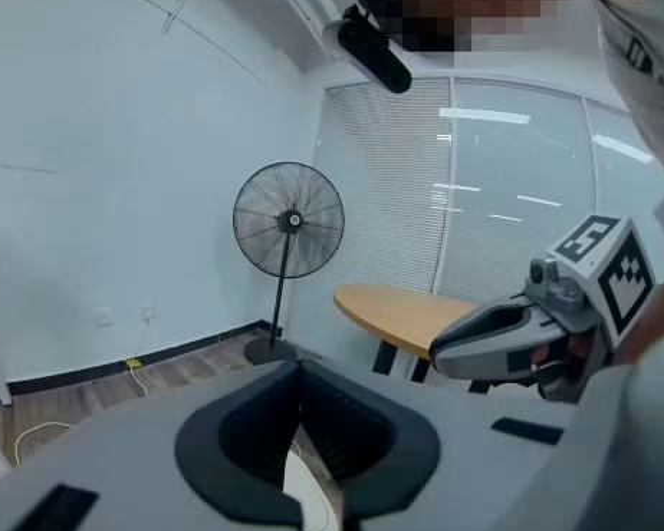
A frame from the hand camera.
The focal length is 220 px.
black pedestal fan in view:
true
